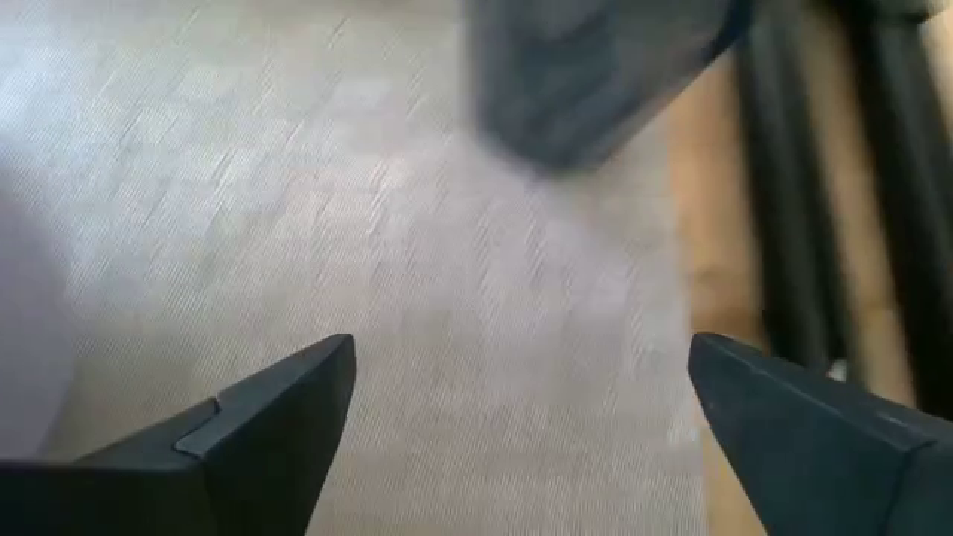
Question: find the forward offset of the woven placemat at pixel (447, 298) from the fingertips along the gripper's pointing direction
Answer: 5.9 centimeters

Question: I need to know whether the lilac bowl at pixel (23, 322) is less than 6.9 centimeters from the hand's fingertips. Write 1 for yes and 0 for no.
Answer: 0

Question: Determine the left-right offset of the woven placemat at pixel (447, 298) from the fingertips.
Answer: left by 2.3 centimeters

